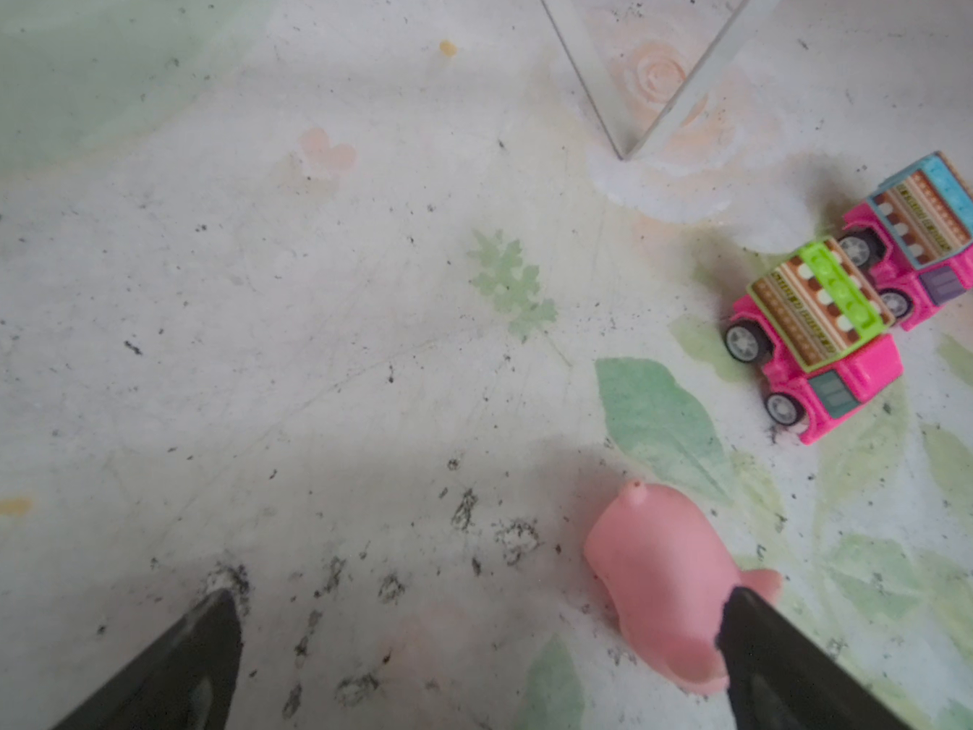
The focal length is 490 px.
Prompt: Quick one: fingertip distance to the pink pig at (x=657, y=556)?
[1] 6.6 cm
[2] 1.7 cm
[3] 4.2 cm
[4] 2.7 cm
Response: 3

